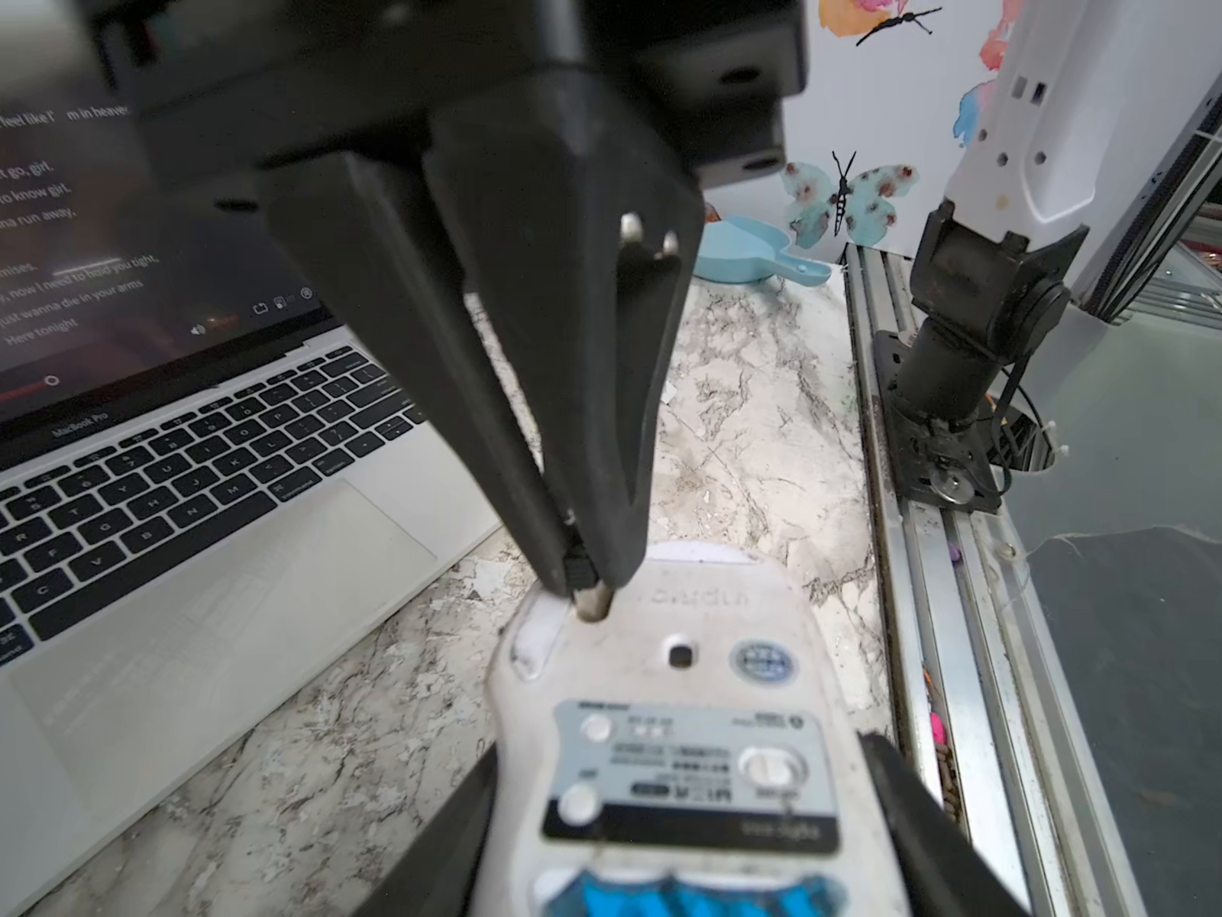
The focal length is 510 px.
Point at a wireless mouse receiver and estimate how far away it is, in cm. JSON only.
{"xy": [582, 574], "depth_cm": 9.5}
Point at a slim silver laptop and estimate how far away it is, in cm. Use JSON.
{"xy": [182, 515], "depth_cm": 26.4}
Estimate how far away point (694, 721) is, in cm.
7.8
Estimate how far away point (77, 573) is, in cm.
23.7
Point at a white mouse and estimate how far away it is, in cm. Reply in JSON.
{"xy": [674, 636], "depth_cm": 9.1}
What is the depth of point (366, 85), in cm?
5.8
